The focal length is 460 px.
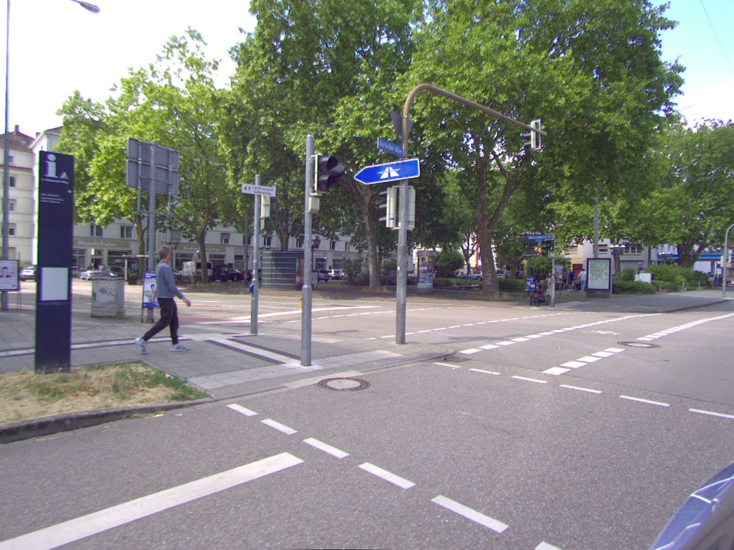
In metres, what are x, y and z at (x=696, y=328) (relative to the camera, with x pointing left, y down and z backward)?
(-8.74, 1.36, -12.70)

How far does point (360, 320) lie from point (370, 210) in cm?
1870

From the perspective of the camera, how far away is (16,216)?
56060mm

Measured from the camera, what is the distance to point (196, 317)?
46.3 feet

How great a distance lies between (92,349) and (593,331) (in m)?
11.0

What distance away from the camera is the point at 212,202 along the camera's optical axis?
3878 centimetres

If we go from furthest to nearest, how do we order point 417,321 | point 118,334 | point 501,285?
1. point 501,285
2. point 417,321
3. point 118,334

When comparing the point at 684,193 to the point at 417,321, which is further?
the point at 684,193

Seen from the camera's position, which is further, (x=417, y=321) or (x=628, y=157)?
(x=628, y=157)

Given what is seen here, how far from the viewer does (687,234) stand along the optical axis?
6155cm

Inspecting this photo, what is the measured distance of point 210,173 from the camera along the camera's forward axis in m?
38.5

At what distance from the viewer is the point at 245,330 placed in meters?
10.7

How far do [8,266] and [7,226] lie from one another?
395 inches

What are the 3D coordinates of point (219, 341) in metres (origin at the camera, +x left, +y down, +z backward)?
(2.92, 1.28, -8.88)

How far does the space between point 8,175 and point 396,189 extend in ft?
180

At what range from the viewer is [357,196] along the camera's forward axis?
30.9m

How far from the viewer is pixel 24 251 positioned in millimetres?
56782

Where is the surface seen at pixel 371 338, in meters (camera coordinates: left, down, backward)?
(-0.09, 1.32, -9.94)

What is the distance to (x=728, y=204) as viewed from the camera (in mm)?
50205

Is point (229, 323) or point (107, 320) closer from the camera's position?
point (107, 320)

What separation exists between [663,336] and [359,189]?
23458mm

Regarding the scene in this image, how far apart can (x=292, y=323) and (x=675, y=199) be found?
2140 inches

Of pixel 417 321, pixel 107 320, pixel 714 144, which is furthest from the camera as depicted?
pixel 714 144
